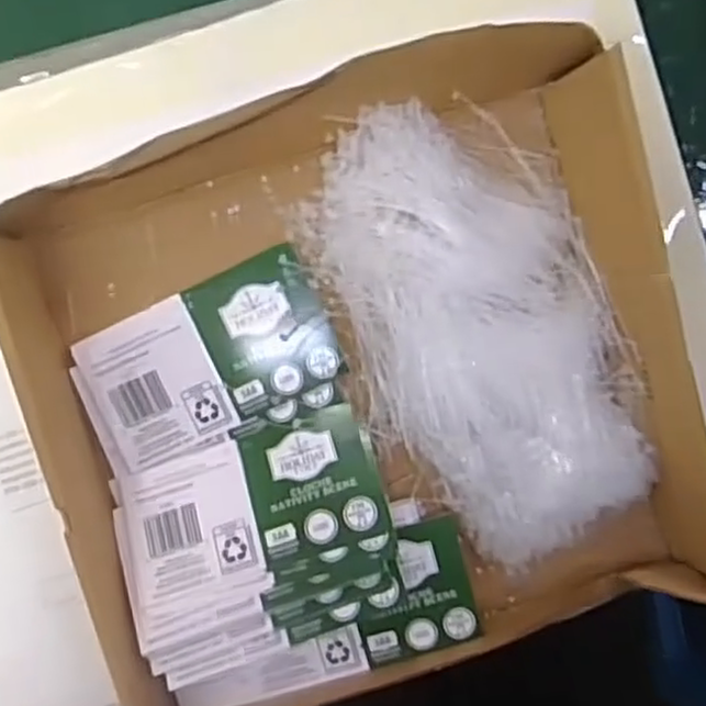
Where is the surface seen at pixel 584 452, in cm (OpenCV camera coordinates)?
(11.7, 5.1, 39.4)

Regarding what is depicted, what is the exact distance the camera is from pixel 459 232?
0.391 meters

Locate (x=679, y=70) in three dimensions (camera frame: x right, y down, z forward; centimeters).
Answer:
(17.3, -14.9, 42.4)

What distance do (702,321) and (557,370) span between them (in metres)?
0.109

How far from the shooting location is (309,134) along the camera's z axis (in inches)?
15.73

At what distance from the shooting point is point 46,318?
0.404 metres

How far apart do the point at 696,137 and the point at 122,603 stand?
15.15 inches

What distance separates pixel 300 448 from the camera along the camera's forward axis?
40.7 centimetres

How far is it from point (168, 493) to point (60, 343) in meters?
0.095

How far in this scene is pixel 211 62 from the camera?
409 millimetres

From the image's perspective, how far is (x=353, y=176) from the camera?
39.5 centimetres

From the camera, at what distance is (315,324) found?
1.343 ft

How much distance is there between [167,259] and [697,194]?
285mm

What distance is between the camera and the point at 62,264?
41.2 centimetres

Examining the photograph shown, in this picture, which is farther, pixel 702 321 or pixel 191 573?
pixel 702 321

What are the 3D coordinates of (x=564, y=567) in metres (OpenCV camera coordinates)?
(0.114, 0.115, 0.416)

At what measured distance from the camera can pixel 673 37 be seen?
16.66 inches

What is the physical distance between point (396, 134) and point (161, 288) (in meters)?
0.144

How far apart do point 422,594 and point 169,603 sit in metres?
0.127

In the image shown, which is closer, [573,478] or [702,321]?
[573,478]
